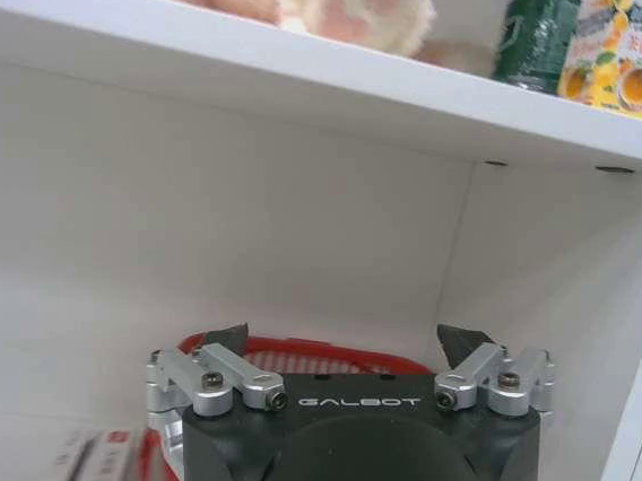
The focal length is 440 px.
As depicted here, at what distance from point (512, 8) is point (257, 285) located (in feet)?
1.010

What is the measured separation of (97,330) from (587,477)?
0.401 m

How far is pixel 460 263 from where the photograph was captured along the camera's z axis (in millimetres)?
428

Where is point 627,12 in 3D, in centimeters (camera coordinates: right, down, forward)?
(15.7, -11.7, 22.1)

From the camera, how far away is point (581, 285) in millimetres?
272

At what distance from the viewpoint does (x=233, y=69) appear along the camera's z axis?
0.599 feet

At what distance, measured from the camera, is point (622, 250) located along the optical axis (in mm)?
246

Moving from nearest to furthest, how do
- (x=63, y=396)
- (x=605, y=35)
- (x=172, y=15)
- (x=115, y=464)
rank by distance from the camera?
(x=172, y=15) → (x=605, y=35) → (x=115, y=464) → (x=63, y=396)

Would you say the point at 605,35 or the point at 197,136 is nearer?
the point at 605,35

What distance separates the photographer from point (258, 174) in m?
0.406

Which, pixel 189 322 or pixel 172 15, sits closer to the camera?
pixel 172 15

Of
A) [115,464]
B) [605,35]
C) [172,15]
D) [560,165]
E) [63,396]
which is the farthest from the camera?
[63,396]

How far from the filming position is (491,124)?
0.191 meters

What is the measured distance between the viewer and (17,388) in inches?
16.40

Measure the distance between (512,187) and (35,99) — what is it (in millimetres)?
408

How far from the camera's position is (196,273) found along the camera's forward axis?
41.8cm

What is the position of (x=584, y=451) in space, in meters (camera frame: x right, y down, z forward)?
(0.150, 0.120, 0.249)

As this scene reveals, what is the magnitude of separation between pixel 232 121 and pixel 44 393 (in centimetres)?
31.5

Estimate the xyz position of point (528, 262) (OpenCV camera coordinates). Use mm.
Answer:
(155, 16, 327)

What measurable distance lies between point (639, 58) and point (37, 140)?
43.7 centimetres

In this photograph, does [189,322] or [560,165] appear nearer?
[560,165]

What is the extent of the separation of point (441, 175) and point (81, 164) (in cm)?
33.1

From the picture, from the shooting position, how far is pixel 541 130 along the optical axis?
0.192m
